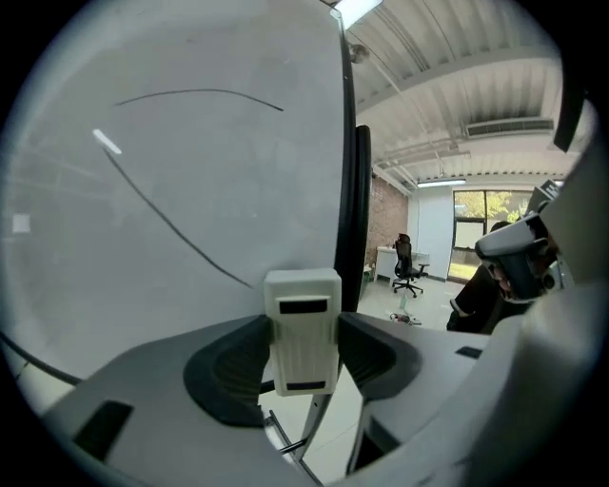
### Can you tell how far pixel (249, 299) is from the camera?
Around 4.7 in.

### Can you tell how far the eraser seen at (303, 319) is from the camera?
Around 3.5 in.

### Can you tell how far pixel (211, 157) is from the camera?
Around 3.3 in.

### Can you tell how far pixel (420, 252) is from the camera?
Around 131.9 in.

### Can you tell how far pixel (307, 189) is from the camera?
Around 5.1 in.

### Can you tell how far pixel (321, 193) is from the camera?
Around 5.4 in.

